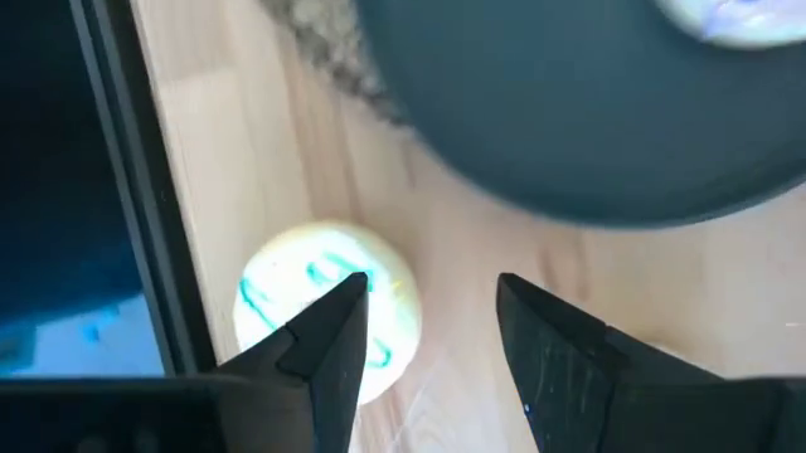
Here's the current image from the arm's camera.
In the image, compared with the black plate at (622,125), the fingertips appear lower.
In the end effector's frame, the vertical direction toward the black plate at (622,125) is up.
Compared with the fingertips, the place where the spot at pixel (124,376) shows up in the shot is lower.
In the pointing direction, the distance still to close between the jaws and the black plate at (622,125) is 2.4 inches.
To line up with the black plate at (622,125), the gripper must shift right.
